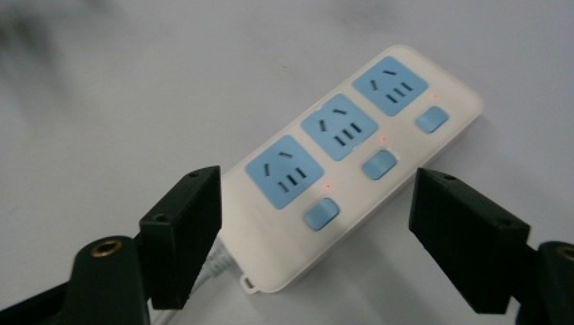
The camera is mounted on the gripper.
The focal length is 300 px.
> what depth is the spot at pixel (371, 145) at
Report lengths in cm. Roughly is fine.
About 17 centimeters.
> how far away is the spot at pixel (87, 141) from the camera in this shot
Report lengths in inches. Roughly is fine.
Estimated at 9 inches.
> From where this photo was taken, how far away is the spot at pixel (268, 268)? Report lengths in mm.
About 148 millimeters.
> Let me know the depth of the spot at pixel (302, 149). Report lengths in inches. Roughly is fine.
Looks like 7 inches.
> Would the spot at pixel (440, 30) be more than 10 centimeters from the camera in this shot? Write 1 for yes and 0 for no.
1
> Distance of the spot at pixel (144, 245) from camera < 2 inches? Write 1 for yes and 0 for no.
0
